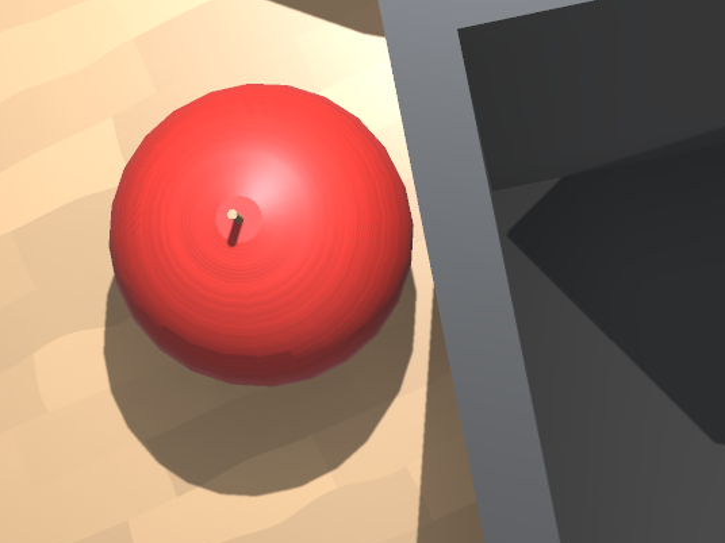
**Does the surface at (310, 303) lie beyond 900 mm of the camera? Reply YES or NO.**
NO

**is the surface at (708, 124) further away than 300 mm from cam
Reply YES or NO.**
YES

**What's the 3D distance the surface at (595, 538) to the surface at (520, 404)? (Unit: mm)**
220

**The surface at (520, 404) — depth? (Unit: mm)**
327

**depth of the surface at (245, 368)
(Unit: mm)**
497

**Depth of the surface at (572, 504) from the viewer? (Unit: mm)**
538

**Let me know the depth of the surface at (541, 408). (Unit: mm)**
542

